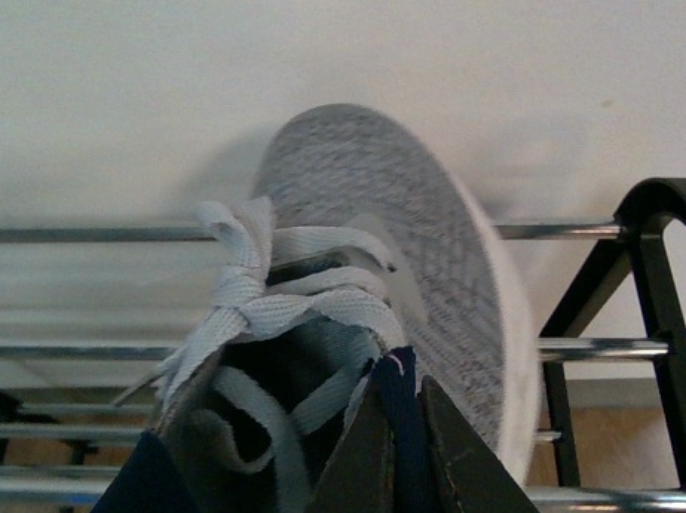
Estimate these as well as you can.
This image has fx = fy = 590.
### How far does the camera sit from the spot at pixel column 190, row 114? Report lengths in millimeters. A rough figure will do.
About 267 mm

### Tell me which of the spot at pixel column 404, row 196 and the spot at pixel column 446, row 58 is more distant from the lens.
The spot at pixel column 446, row 58

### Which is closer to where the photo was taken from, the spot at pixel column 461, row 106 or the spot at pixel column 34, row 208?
The spot at pixel column 461, row 106

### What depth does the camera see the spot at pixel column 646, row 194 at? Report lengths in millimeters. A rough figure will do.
About 230 mm

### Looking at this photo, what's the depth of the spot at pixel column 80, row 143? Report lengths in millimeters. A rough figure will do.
About 285 mm

